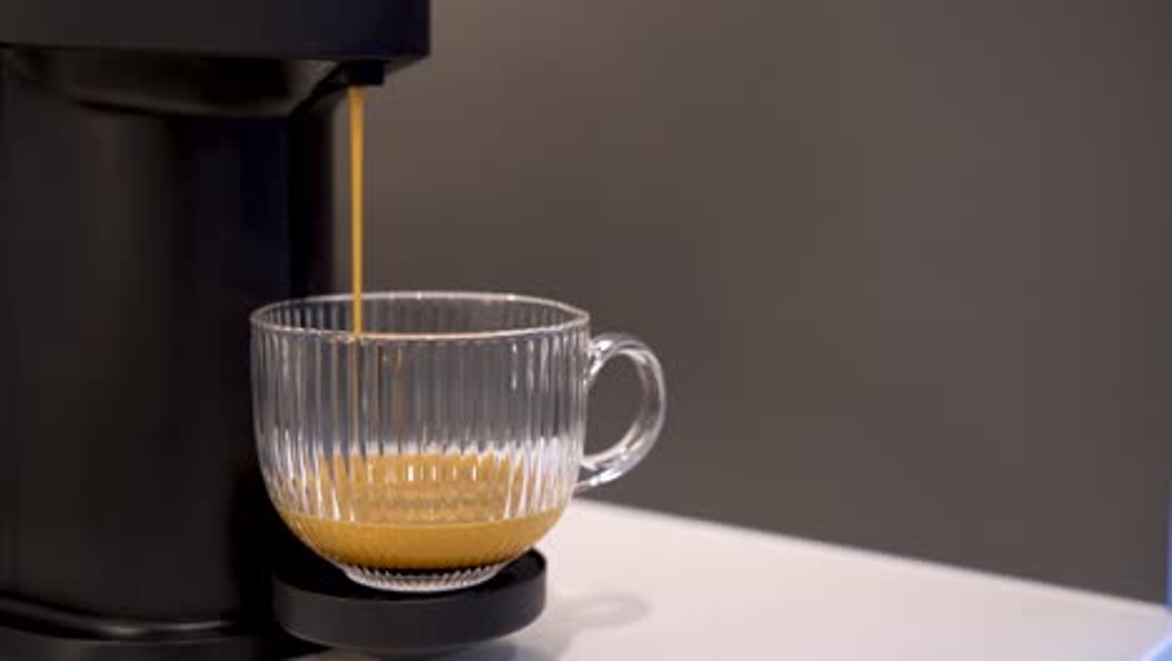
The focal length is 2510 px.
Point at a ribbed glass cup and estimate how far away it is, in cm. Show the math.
Pixel: (431, 429)
Endpoints: (261, 439), (662, 409)
Size in pixels = √((662 − 261)² + (439 − 409)²) = 402 px
Real size ≈ 11.1 cm
Depth = focal length × real size ÷ size in pixels = 2510 × 11.1 ÷ 402 = 69.3 cm
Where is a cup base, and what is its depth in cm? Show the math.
Pixel: (419, 579)
Endpoints: (346, 577), (499, 572)
Size in pixels = √((499 − 346)² + (577 − 572)²) = 153 px
Real size ≈ 4.3 cm
Depth = focal length × real size ÷ size in pixels = 2510 × 4.3 ÷ 153 = 70.5 cm
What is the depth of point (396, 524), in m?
0.69
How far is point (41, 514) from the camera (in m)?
0.73
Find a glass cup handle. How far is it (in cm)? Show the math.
Pixel: (642, 421)
Endpoints: (614, 479), (634, 339)
Size in pixels = √((634 − 614)² + (479 − 339)²) = 141 px
Real size ≈ 4.2 cm
Depth = focal length × real size ÷ size in pixels = 2510 × 4.2 ÷ 141 = 74.8 cm
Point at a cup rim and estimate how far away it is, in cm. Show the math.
Pixel: (482, 296)
Endpoints: (249, 319), (589, 316)
Size in pixels = √((589 − 249)² + (319 − 316)²) = 340 px
Real size ≈ 9.7 cm
Depth = focal length × real size ÷ size in pixels = 2510 × 9.7 ÷ 340 = 71.6 cm
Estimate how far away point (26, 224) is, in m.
0.72
